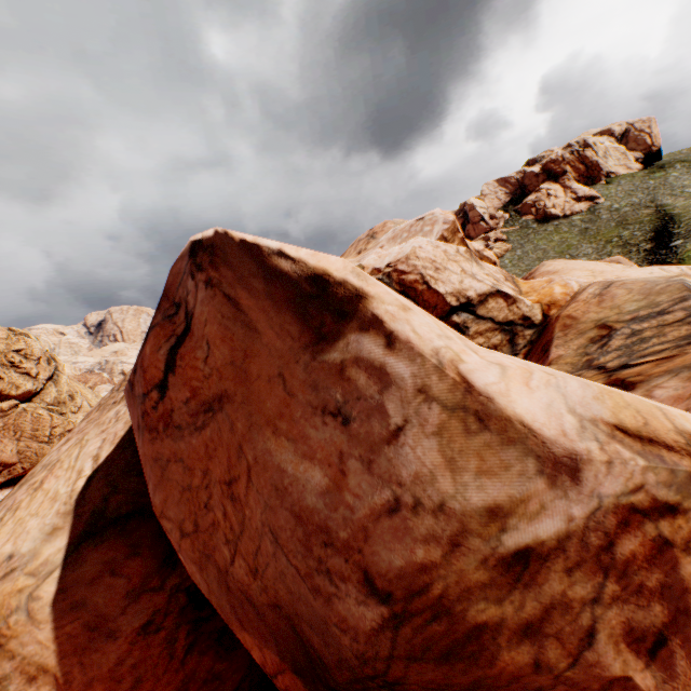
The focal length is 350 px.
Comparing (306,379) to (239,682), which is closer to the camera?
(306,379)

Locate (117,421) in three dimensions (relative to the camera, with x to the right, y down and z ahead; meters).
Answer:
(-7.95, 2.65, 12.03)

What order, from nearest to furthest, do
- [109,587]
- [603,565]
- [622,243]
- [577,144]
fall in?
1. [603,565]
2. [109,587]
3. [622,243]
4. [577,144]

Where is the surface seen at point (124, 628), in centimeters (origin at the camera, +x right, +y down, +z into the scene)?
(-536, 688, 839)

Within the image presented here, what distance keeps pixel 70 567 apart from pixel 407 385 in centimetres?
1019

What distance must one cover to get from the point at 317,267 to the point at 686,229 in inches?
2632

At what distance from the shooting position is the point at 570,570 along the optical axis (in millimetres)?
3754

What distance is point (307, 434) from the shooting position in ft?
16.0

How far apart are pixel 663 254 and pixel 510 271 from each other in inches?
850

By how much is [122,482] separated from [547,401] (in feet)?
35.7

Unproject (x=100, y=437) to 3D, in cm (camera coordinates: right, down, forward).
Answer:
(-812, 306, 1147)

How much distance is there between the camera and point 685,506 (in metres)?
3.69

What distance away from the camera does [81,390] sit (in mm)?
61781

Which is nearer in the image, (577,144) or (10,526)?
(10,526)

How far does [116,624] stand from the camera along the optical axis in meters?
8.36

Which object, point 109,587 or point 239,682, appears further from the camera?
point 239,682

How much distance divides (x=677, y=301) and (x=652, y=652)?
12.3 meters

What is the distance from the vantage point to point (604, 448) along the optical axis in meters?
3.75

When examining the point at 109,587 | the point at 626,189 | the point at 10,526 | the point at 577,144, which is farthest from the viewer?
the point at 577,144

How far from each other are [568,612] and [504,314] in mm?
15271

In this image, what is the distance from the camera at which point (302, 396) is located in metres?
4.96

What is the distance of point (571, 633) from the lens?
12.5 ft

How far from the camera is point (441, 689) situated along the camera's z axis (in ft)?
14.0
